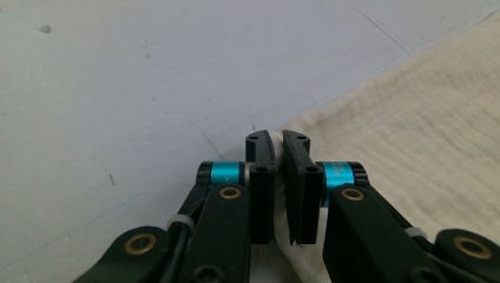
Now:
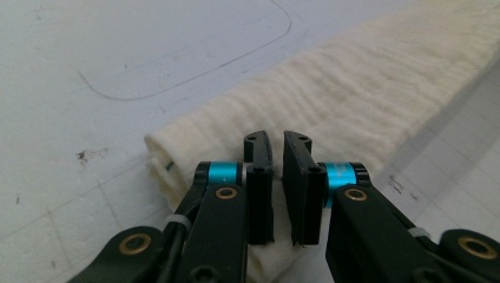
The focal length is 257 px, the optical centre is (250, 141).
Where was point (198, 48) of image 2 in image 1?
[325, 103]
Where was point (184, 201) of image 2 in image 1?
on the gripper
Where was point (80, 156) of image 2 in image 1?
hidden
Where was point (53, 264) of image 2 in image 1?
out of view
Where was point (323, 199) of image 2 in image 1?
on the gripper
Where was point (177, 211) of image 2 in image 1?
on the gripper
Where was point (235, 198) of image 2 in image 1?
on the gripper
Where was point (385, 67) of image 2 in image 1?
out of view
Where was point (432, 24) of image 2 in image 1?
out of view
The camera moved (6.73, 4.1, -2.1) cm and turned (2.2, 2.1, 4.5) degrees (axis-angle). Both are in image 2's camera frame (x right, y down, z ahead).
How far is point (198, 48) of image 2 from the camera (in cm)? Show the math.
Same point in image 1: (325, 103)
Lens distortion: small
Corrected for the turn = (325, 103) rotated by (-2.2, -2.1, -4.5) degrees = (312, 108)
Disparity in x = 312 - 198 = 114 px
Pixels from centre = 312 - 250 = 62 px
Depth = (focal length · move right - pixels from centre · move ahead) / disparity = (257 · 6.73 - 62 · (-2.1)) / 114 = (1729.61 - (-130.2)) / 114 = 1859.81 / 114 = 16.3 cm
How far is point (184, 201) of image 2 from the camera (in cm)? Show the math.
Same point in image 1: it moves with the camera, so can't triangulate
Depth ≈ 7.3 cm
